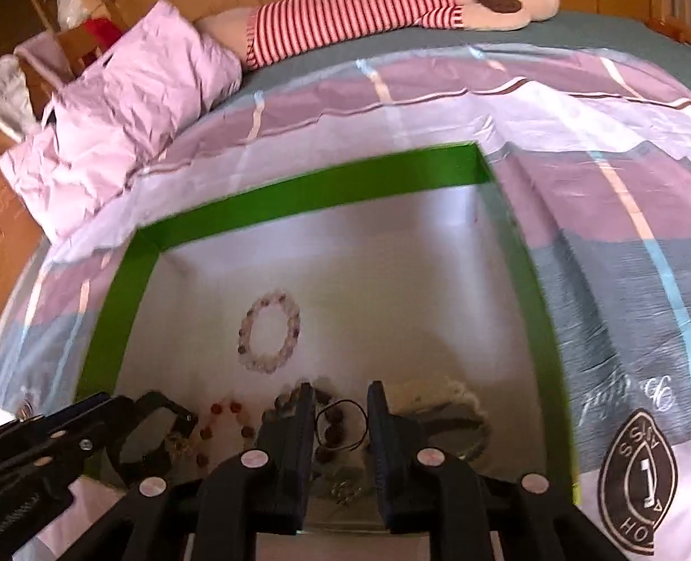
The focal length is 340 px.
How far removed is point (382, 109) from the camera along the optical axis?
40.8 centimetres

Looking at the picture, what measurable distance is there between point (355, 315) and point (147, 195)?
0.422 meters

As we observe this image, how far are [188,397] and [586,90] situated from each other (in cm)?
59.2

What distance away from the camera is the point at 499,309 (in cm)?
20.2

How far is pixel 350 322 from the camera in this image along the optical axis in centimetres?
22.8

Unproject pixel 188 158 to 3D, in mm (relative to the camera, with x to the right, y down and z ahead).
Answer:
(-253, -202, 494)

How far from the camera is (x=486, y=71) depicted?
0.404m

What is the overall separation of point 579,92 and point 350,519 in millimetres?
536

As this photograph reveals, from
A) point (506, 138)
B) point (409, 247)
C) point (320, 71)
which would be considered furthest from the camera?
point (320, 71)

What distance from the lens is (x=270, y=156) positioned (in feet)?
1.331

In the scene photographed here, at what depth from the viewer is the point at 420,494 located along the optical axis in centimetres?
6.6

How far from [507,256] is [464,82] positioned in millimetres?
359

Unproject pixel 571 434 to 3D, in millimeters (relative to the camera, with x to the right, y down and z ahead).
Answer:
(78, 51, 90)

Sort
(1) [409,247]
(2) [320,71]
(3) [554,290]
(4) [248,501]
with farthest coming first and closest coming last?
(2) [320,71]
(1) [409,247]
(3) [554,290]
(4) [248,501]

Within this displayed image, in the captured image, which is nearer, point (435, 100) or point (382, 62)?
point (435, 100)

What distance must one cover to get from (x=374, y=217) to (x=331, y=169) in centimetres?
5.0

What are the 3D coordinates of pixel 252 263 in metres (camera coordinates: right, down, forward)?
(-0.079, -0.015, 0.287)

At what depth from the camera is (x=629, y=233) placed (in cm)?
20.3

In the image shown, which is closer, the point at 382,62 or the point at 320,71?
the point at 382,62

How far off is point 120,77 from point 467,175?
2.318ft

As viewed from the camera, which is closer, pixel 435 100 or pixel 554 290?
pixel 554 290

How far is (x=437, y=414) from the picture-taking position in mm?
147

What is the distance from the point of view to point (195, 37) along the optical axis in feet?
1.768
